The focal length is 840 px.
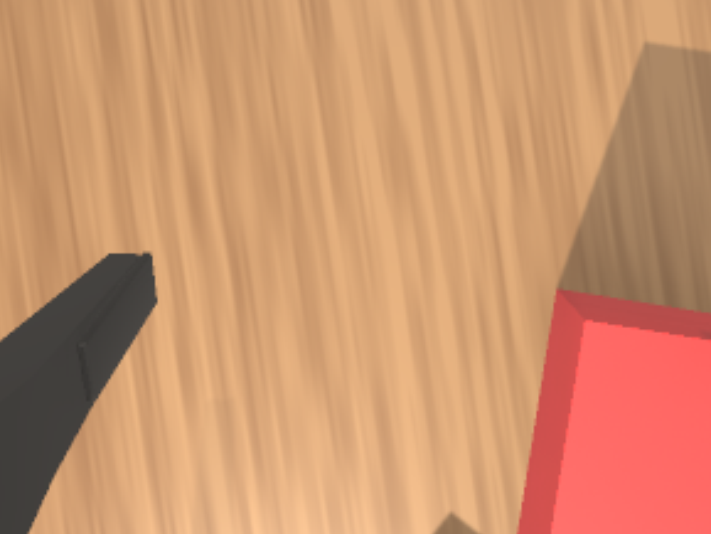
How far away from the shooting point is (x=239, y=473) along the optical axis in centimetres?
23.1

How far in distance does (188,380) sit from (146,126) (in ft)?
0.223

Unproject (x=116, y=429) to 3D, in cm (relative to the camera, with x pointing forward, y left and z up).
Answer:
(23.4, 6.3, -4.3)

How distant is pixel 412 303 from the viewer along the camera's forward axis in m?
0.221

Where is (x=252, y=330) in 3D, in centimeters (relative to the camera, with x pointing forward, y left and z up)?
(22.7, 2.7, -1.7)

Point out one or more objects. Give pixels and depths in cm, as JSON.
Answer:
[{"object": "block", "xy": [648, 478], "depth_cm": 16.6}]

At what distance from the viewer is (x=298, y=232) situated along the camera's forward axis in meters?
0.223

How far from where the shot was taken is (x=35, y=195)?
231 millimetres

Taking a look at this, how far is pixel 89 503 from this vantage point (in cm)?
23.7

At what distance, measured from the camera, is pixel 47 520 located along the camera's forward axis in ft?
0.785

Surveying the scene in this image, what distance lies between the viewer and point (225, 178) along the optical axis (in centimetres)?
22.4

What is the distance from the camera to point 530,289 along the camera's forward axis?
21.7cm
